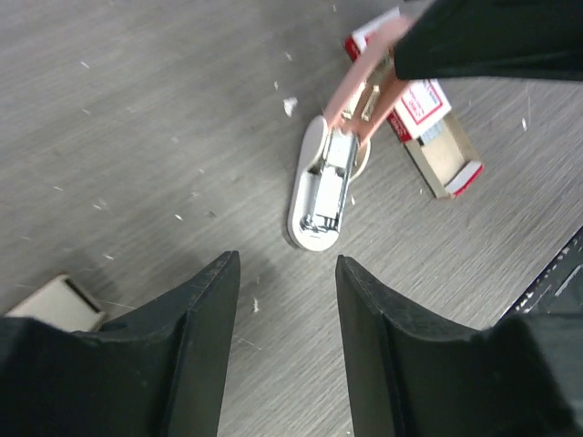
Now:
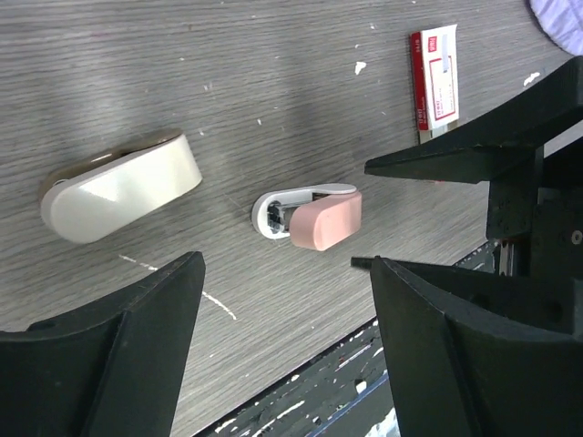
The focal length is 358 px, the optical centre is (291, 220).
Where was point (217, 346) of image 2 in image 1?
out of view
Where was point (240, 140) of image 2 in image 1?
[161, 246]
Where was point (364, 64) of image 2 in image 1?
[295, 99]
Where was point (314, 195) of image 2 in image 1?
moved
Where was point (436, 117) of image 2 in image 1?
[417, 121]
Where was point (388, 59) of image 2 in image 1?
[326, 81]
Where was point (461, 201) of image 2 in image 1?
[507, 202]
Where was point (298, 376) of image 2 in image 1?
out of view
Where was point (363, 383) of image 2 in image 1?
out of view
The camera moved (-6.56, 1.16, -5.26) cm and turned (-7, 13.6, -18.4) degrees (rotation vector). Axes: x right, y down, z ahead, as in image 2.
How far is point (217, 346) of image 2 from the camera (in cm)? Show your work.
In image 1: out of view, so can't triangulate
Depth by eye: about 21.5 cm
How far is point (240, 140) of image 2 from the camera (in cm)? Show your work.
In image 1: (161, 246)
Lens distortion: small
Corrected for the turn = (161, 246) rotated by (7, -13.6, 18.4) degrees = (59, 140)
Parallax in x = 59 - 240 = -181 px
Pixels from centre = 59 - 291 = -232 px
Depth = (focal length * move right - pixels from centre * move ahead) / parallax = (358 * (-6.56) - (-232) * (-5.26)) / (-181) = (-2348.48 - 1220.32) / (-181) = -3568.8 / (-181) = 19.7 cm
